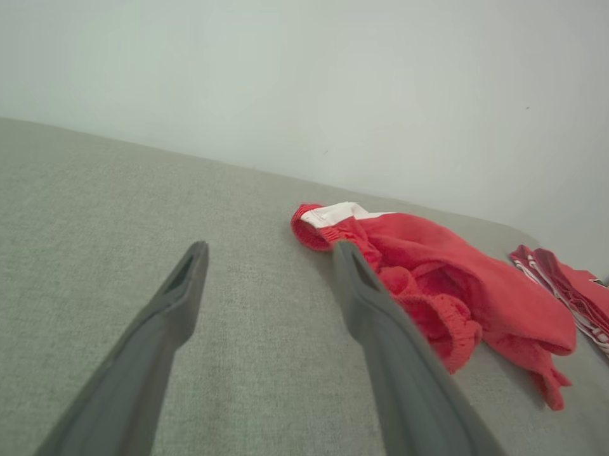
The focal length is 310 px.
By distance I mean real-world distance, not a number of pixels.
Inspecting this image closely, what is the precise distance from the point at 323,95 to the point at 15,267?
520mm

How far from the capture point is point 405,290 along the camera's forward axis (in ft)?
0.816

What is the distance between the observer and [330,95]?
22.38 inches

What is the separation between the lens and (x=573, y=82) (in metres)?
0.671

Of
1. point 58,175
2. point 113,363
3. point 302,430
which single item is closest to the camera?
point 113,363

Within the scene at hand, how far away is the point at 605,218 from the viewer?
37.78 inches

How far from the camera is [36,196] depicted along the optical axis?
0.234m

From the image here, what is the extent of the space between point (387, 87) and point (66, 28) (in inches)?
20.78

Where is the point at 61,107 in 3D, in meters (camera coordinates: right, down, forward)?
(-0.399, -0.200, 0.458)

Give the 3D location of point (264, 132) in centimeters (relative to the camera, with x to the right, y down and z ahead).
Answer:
(-7.4, -18.0, 57.4)

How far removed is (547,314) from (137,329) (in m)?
0.328

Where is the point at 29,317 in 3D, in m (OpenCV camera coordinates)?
(-0.166, 0.054, 0.161)

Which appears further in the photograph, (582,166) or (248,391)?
(582,166)

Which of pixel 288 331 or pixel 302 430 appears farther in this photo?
pixel 288 331

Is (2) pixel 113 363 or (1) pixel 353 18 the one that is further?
(1) pixel 353 18

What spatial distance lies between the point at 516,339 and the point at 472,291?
0.221ft

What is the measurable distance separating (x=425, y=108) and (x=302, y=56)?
266mm

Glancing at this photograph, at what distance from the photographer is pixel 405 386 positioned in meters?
0.066

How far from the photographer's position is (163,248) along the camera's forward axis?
239mm

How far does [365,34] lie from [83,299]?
559 millimetres

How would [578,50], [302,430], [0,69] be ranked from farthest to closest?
[578,50] > [0,69] > [302,430]

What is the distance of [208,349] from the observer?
0.191 m

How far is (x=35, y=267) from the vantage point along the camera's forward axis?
0.606 ft
